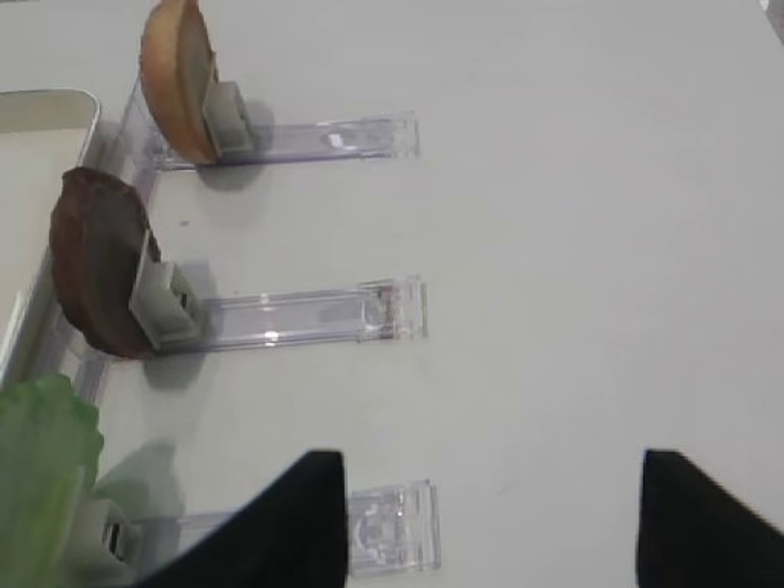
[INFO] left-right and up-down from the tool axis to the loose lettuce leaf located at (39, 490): 16.6 cm to the left, 8.3 cm down
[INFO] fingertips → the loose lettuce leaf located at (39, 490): 22.9 cm
